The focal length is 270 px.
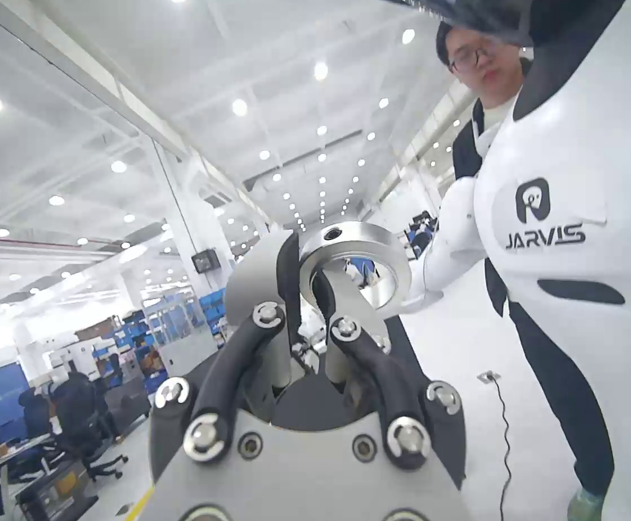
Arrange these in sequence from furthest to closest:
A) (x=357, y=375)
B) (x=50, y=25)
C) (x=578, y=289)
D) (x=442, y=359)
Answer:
(x=50, y=25)
(x=442, y=359)
(x=578, y=289)
(x=357, y=375)

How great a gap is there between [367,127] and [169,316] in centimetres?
688.6

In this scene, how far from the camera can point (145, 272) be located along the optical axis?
23.165 feet

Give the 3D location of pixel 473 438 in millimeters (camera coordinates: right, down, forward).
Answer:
(870, 980, 1454)

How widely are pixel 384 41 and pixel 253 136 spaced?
3.364 meters

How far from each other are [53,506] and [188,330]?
3.657 m

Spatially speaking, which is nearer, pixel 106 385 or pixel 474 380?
pixel 474 380

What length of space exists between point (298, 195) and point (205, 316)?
4591mm

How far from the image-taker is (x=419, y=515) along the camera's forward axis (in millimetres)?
51

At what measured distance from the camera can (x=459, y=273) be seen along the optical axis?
0.537 metres

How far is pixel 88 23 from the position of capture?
10.364 feet

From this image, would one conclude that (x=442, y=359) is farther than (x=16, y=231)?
No

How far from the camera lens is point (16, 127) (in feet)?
12.107

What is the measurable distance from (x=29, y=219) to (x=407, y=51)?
8.821 meters

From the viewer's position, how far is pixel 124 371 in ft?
14.444

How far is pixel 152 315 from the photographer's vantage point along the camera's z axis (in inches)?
208.71

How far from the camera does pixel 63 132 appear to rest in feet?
13.572

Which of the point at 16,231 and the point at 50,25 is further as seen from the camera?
the point at 16,231

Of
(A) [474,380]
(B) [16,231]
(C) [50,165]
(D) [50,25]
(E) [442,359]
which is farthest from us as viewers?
(B) [16,231]

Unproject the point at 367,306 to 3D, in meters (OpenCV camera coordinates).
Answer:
(0.020, 0.018, 0.104)

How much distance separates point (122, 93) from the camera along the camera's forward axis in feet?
12.650

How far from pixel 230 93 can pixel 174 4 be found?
1711 mm

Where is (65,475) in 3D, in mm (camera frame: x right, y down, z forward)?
(-2267, 1946, 2141)
